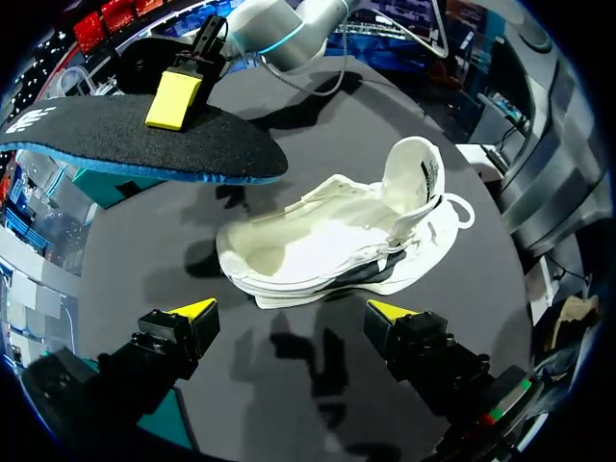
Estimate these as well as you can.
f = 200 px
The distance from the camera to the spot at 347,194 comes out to 7.1 inches.
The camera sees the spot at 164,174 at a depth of 2.6 inches.
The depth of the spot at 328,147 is 13.8 inches.
